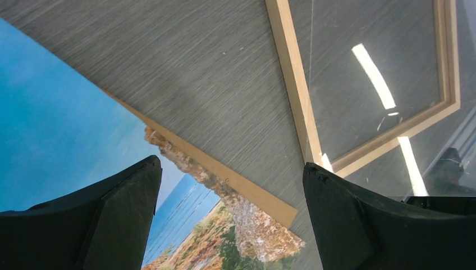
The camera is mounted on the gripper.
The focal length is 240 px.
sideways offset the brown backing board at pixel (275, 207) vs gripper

5.1 cm to the right, roughly.

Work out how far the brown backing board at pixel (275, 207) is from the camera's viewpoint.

Somewhere near 30.8 cm.

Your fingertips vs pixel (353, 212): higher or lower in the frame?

In the frame, the fingertips appear higher than pixel (353, 212).

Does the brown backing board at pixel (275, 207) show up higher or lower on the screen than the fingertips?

The brown backing board at pixel (275, 207) is lower in the picture.

